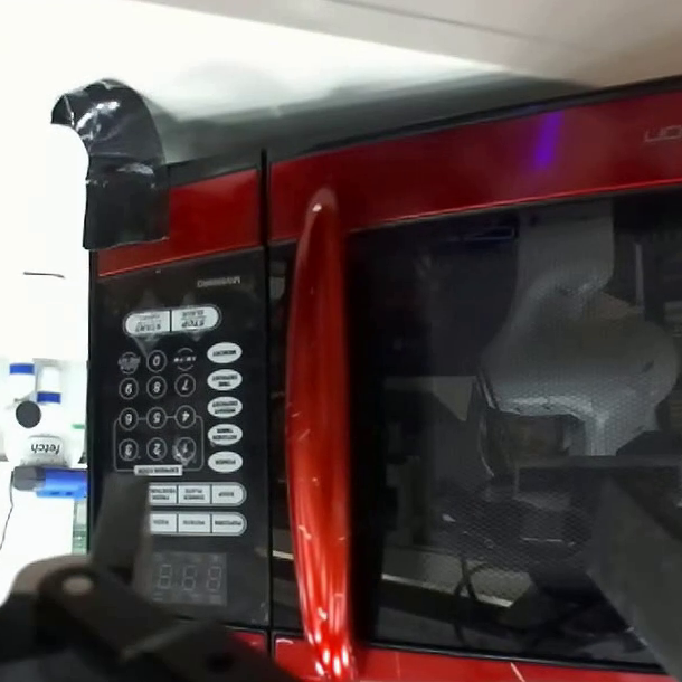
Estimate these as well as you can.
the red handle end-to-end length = 8.2 in
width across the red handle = 1.0 in
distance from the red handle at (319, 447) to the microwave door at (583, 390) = 4.3 in
